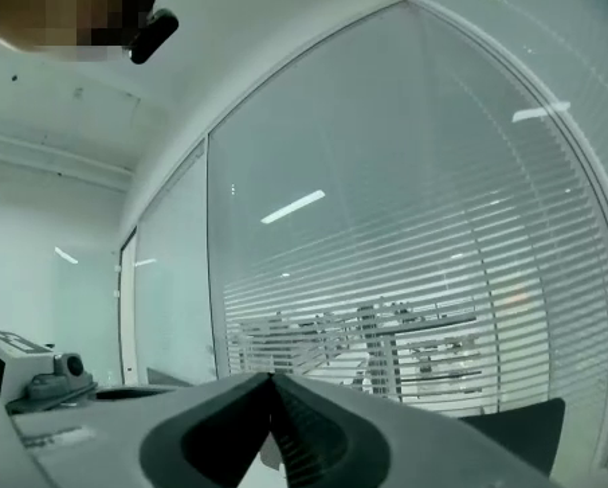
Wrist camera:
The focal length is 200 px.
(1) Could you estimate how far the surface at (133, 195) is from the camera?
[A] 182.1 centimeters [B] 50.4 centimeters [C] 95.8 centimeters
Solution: A
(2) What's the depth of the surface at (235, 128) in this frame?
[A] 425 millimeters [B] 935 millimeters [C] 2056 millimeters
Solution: B
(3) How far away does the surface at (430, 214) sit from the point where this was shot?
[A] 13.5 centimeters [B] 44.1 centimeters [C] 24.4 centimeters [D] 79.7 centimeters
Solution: B
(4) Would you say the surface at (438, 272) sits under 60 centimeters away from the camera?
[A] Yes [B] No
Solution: A
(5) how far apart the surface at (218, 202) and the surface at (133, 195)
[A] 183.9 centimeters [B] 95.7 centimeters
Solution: A
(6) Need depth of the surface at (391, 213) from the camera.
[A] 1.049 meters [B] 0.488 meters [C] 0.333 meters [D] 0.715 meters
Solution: B
